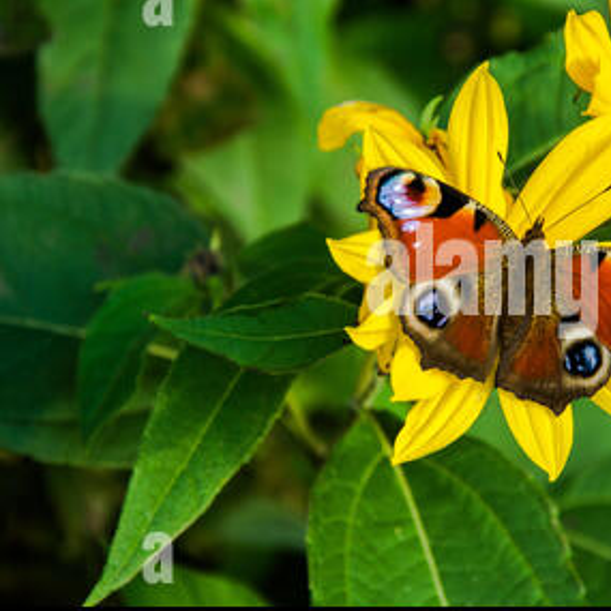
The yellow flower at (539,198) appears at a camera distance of 251 millimetres.
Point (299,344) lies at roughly 239 millimetres from the camera.
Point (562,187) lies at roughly 249 millimetres from the camera.
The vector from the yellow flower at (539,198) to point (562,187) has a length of 5 millimetres.
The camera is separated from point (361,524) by 269 millimetres.
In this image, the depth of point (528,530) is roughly 271 millimetres.
